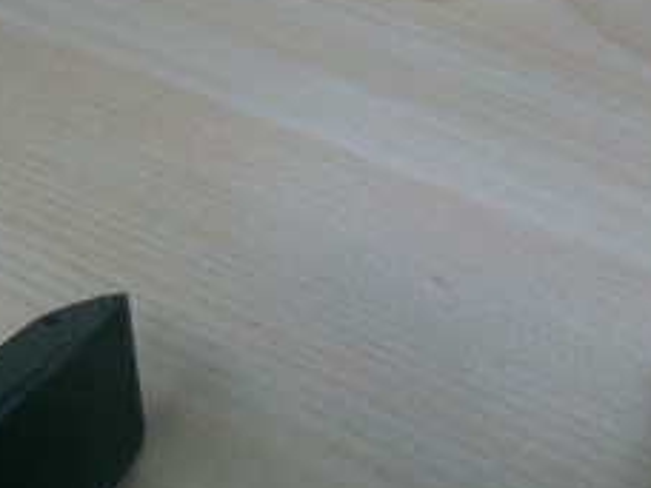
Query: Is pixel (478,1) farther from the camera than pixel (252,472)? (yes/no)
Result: Yes.
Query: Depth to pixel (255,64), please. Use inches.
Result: 5.4 inches.
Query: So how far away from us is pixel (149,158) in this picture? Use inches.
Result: 5.0 inches.
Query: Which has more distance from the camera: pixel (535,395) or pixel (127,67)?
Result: Pixel (127,67).
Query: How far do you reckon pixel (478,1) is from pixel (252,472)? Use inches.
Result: 4.5 inches.
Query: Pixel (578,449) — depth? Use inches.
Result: 3.6 inches.
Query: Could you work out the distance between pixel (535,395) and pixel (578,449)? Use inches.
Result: 0.4 inches.
